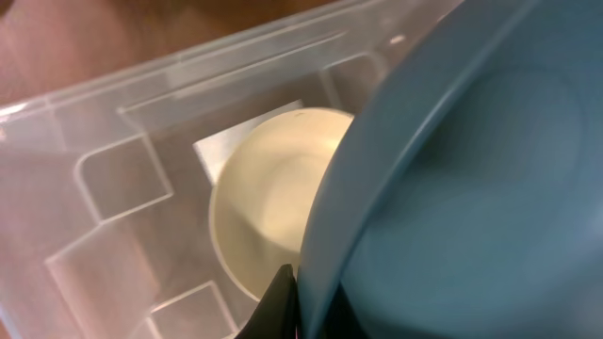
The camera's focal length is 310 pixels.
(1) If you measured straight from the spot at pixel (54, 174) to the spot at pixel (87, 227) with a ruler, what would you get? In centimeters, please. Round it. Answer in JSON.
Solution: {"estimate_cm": 6}
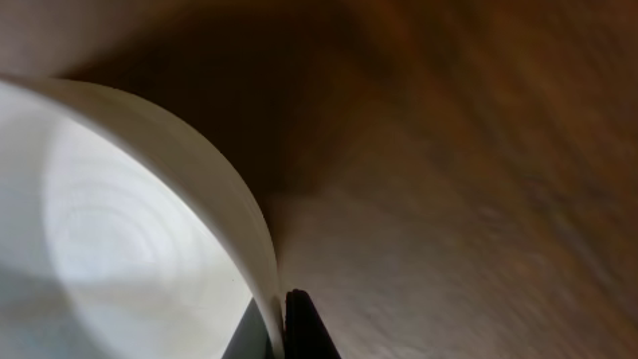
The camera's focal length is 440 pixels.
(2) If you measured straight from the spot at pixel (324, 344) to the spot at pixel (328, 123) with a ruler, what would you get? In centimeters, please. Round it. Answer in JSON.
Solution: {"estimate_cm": 5}
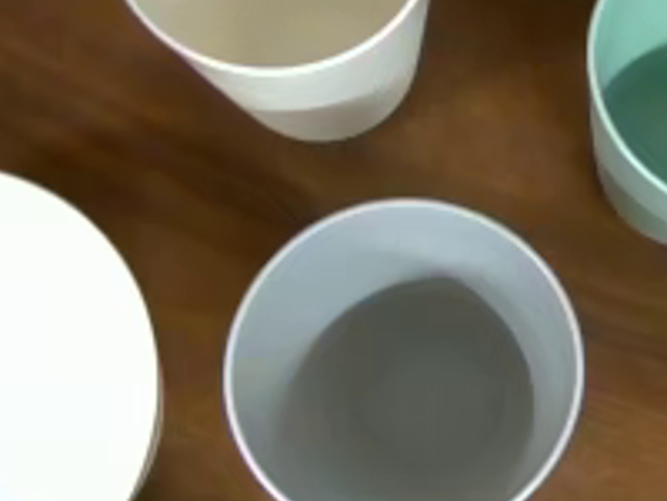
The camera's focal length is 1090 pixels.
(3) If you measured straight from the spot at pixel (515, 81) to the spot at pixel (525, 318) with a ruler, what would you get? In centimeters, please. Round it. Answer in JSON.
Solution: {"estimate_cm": 9}
